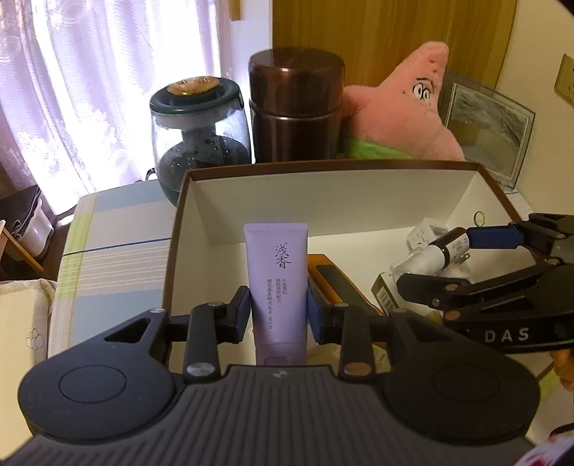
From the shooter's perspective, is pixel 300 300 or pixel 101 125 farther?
pixel 101 125

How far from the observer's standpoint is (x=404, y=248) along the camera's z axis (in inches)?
12.59

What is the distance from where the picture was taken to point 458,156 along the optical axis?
34.0cm

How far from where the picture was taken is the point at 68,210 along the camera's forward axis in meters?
1.308

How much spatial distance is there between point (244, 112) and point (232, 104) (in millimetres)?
28

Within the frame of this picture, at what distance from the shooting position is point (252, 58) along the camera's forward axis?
24.9 cm

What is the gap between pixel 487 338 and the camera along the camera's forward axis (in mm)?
79

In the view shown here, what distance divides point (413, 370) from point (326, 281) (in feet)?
0.727

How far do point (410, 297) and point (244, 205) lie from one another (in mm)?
185

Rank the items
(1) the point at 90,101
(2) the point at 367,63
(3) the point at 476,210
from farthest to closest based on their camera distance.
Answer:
(1) the point at 90,101 → (2) the point at 367,63 → (3) the point at 476,210

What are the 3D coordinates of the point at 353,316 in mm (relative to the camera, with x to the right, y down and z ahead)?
(28, 34, 96)

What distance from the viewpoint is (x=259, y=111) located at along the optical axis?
0.898ft

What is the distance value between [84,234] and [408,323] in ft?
1.368

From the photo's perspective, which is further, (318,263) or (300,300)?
(318,263)

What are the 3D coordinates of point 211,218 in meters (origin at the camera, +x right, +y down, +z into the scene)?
(-0.074, -0.011, 0.282)

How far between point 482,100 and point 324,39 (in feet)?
1.035

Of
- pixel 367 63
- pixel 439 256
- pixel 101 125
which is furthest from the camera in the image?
pixel 101 125

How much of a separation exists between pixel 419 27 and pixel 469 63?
151 millimetres

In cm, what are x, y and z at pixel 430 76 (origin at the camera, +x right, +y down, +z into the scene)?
(21.9, -22.1, 29.9)

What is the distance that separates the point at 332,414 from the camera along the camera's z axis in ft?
0.151

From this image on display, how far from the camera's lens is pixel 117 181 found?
1.273m

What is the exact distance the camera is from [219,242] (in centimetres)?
31.5

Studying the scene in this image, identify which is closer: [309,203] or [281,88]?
[281,88]
